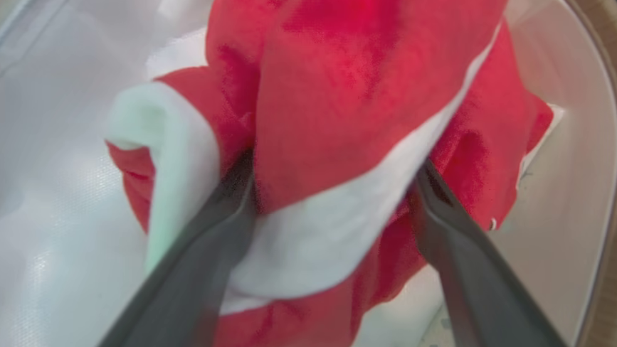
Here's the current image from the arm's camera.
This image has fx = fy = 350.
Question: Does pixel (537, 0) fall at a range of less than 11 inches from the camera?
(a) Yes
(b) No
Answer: (a) Yes

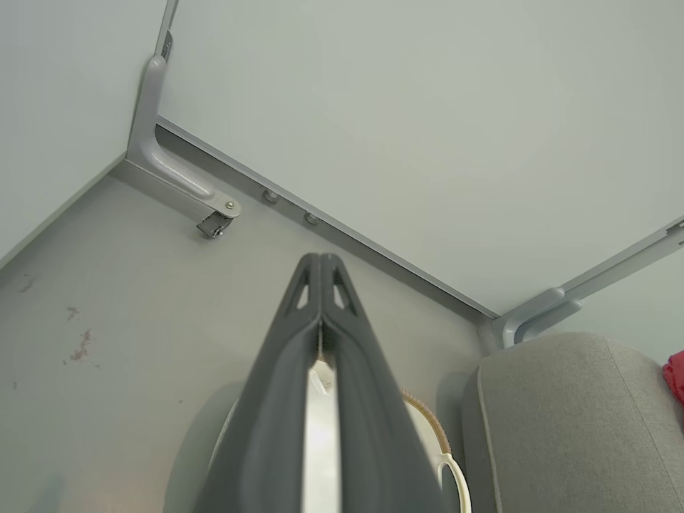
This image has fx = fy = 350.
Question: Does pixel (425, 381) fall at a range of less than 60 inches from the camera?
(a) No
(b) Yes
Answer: (b) Yes

